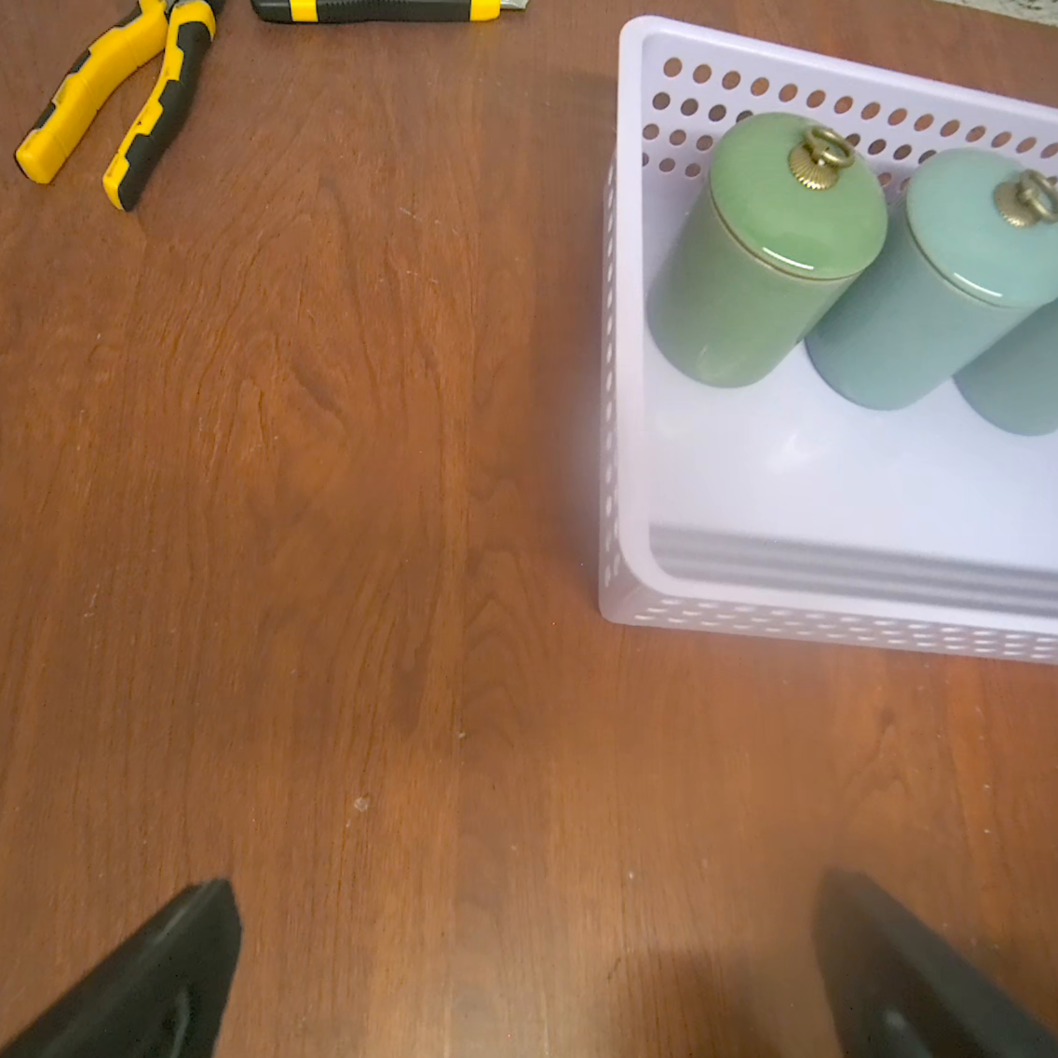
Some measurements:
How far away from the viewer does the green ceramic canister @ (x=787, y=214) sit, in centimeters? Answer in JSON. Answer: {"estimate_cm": 25.1}
